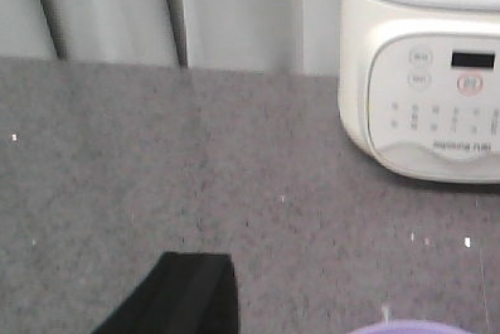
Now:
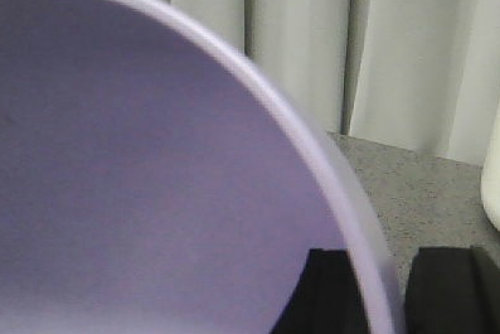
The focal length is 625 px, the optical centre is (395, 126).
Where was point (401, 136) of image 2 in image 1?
[249, 56]
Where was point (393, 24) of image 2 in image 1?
out of view
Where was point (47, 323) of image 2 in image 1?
out of view
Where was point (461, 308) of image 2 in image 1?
on the gripper
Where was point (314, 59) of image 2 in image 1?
out of view
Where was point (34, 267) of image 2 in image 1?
out of view
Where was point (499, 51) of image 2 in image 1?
out of view
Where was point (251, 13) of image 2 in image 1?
out of view
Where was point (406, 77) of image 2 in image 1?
out of view
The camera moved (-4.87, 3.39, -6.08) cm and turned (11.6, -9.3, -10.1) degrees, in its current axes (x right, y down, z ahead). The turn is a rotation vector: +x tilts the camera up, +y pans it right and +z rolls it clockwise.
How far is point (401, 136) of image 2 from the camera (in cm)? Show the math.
Same point in image 1: (249, 56)
Lens distortion: small
With the camera's turn undone = (249, 56) rotated by (-11.6, 9.3, 10.1) degrees = (356, 168)
Disparity in x = 356 − 401 = -45 px
Pixels from centre = 356 − 395 = -39 px
Depth = (focal length × move right − pixels from centre × move ahead) ÷ disparity = (625 × (-4.87) − (-39) × (-6.08)) ÷ (-45) = (-3043.75 − 237.12) ÷ (-45) = -3280.87 ÷ (-45) = 72.9 cm
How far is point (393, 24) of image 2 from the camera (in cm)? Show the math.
Same point in image 1: out of view, so can't triangulate
Depth by eye ≈ 68.8 cm
